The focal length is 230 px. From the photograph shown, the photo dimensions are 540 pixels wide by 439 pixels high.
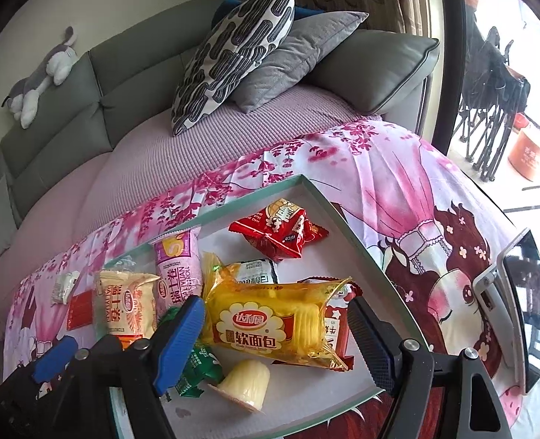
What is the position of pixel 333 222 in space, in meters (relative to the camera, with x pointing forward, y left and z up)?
(0.228, -0.065, -0.003)

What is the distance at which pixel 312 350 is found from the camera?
0.115 meters

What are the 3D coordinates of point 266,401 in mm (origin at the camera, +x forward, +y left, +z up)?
(140, 4, -145)

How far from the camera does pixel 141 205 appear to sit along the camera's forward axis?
0.355 m

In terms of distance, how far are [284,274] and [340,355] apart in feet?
0.317

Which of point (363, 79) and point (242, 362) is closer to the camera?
point (242, 362)

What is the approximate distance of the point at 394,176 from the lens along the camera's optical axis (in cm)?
26.8

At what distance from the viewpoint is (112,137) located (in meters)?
0.747

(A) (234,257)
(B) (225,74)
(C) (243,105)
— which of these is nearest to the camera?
(A) (234,257)

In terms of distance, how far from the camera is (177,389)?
0.136 metres

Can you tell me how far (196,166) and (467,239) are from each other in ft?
1.399

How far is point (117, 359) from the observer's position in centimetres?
5.9

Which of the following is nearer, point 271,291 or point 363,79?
point 271,291

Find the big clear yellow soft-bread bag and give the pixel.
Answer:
(274, 324)

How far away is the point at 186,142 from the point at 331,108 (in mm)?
311

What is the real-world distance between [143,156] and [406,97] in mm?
624

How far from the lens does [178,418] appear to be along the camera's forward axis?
135mm

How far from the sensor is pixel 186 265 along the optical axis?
0.211 meters
